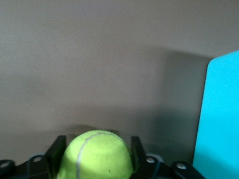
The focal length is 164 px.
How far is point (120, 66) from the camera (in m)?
0.172
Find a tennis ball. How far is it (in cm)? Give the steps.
Position in the image: (96, 158)
Opposite edges: (62, 157), (131, 157)
Apparent span = 131 - 62 = 69 px
Actual span ≈ 5.6 cm
Distance from the camera = focal length · actual span / apparent span = 164 · 5.6 / 69 = 13.3 cm
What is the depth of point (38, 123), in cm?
16.3
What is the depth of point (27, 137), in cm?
16.2
